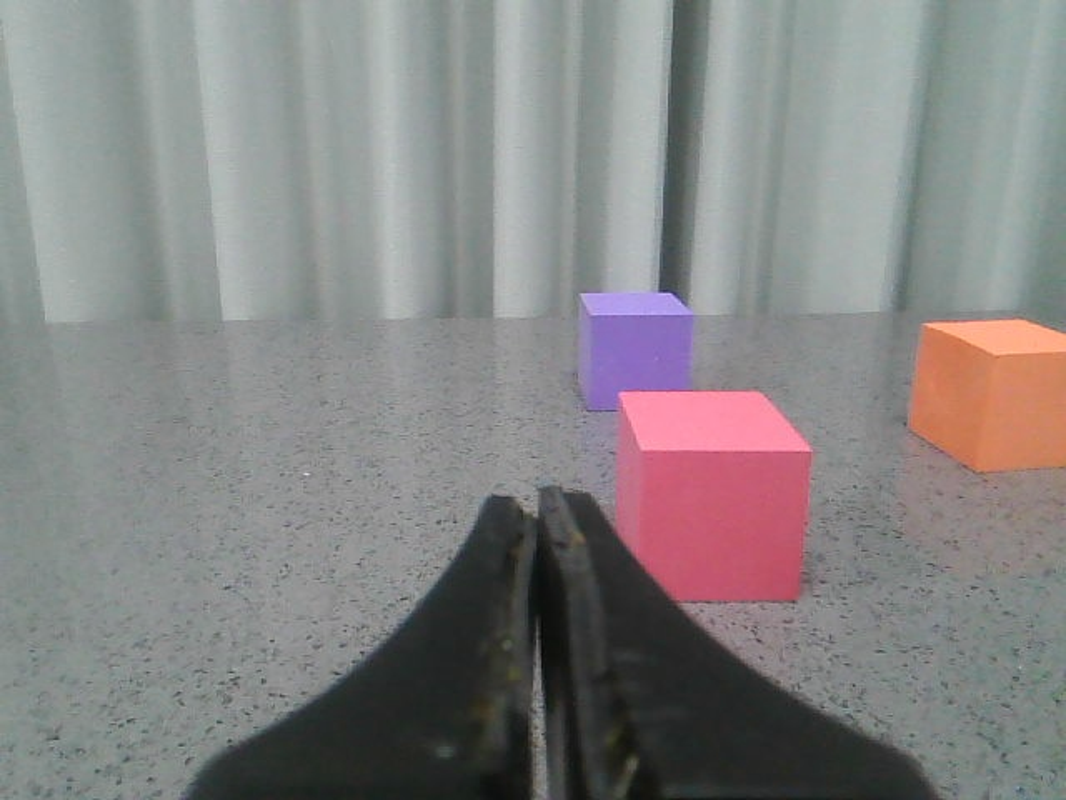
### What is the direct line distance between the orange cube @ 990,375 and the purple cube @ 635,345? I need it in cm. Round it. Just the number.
18

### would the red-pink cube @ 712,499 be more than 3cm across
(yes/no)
yes

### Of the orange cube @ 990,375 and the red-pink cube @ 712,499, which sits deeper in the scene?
orange cube

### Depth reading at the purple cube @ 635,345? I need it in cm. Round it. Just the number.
48

